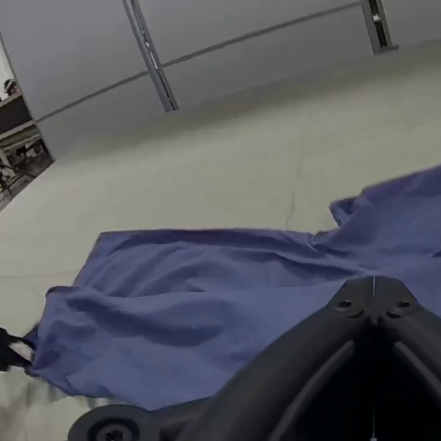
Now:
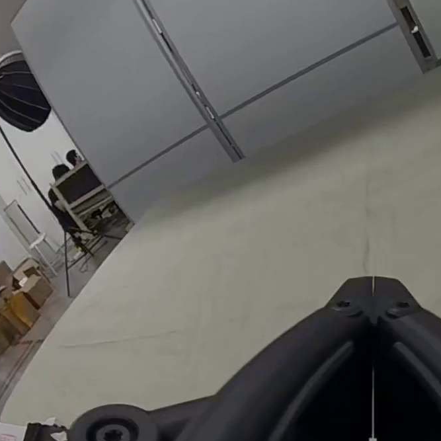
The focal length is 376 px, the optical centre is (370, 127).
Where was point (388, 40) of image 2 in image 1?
[347, 18]
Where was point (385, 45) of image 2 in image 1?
[343, 22]
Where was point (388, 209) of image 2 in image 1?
[321, 172]
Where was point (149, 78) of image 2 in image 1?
[100, 13]
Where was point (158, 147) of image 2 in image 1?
[94, 87]
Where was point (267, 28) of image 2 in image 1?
out of view
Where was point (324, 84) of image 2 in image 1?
[275, 51]
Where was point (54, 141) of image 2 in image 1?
out of view
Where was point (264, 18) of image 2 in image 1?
out of view
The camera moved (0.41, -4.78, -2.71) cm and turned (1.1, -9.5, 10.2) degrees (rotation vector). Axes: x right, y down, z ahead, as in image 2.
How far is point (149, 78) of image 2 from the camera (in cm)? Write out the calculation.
Same point in image 1: (100, 13)
Lens distortion: too large to triangulate
Depth ~ 162.1 cm
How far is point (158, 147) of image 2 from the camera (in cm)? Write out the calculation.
Same point in image 1: (94, 87)
Lens distortion: too large to triangulate
Depth ~ 176.4 cm
